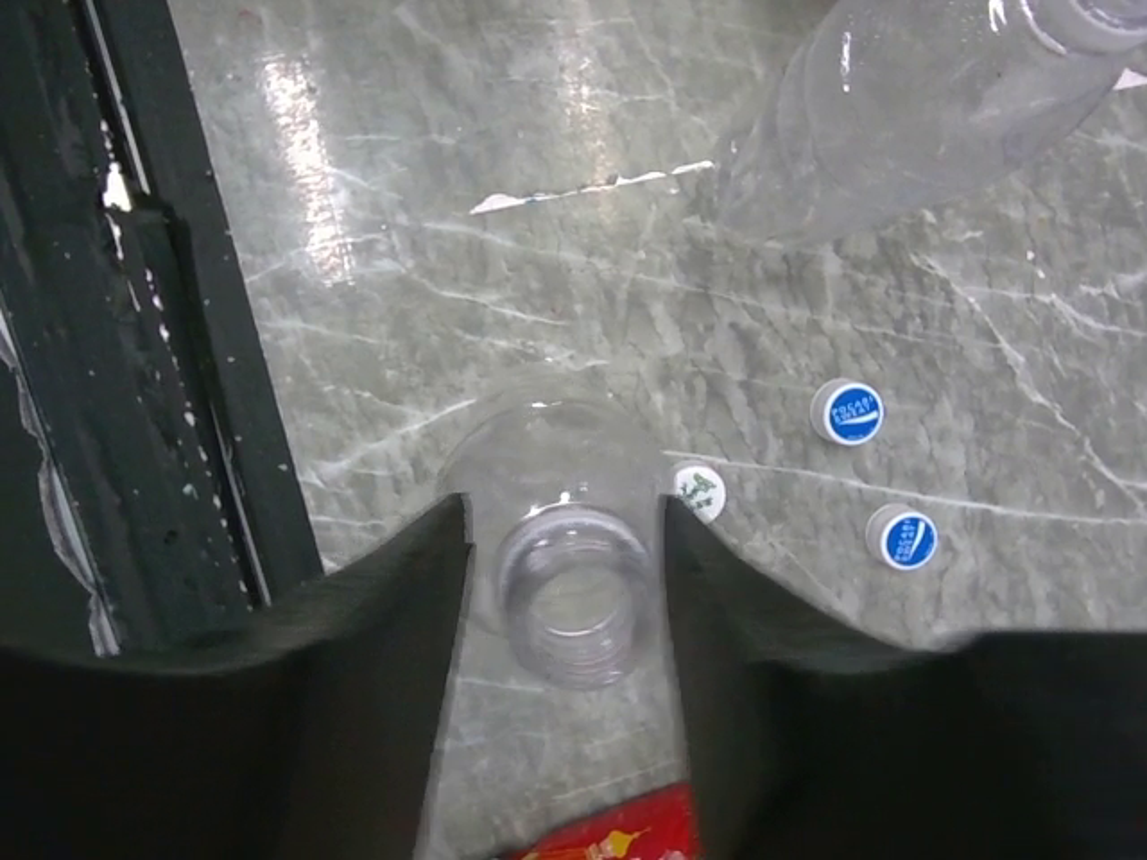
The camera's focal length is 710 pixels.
[request] Can you tell me which is farther away, the colourless plastic bottle at [909, 103] or the blue-topped bottle cap at [846, 412]?
[reply] the blue-topped bottle cap
[request] Would a ruler show the blue-topped bottle cap at [846, 412] as wider than 2 centimetres?
[reply] yes
[request] Taking depth into account, what's the distance between the colourless plastic bottle at [909, 103] and the blue-topped bottle cap at [846, 412]? Spell it out.
[reply] eighteen centimetres
